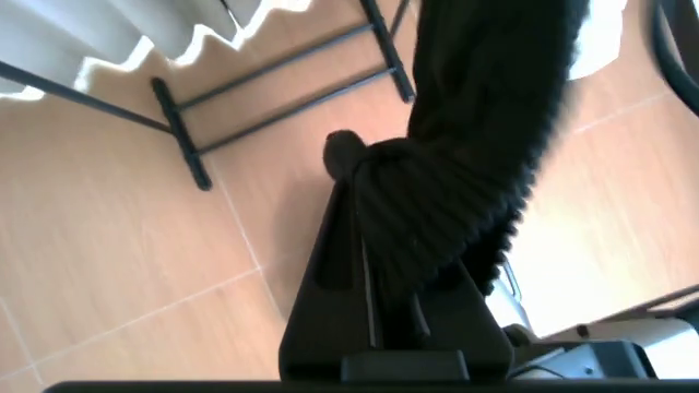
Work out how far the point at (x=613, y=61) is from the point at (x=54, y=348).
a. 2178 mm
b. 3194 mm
a. 2178 mm
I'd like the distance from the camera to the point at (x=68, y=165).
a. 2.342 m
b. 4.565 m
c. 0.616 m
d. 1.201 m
d. 1.201 m
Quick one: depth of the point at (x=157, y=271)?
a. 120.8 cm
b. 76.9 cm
a. 120.8 cm
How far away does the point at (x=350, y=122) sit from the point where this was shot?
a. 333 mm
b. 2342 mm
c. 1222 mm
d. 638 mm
c. 1222 mm
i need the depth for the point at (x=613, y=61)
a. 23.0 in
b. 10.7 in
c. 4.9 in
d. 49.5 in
d. 49.5 in
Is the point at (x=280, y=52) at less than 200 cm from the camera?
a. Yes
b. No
a. Yes
